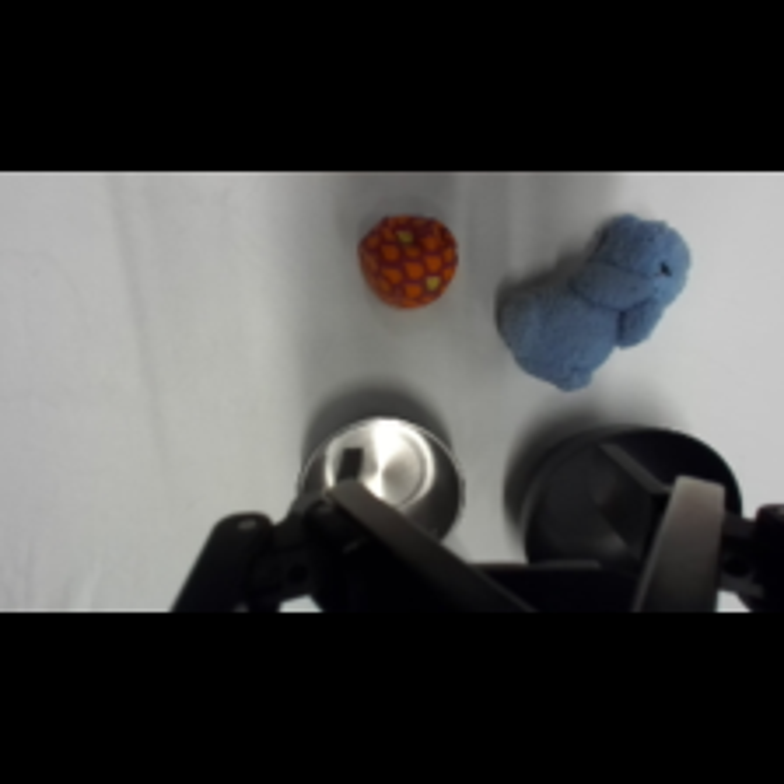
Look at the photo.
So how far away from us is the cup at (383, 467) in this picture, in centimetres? 37.7 centimetres
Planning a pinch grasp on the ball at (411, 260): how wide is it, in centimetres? 6.5 centimetres
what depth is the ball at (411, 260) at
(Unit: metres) 0.288 metres
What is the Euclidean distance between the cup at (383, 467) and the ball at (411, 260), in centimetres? 18.0 centimetres
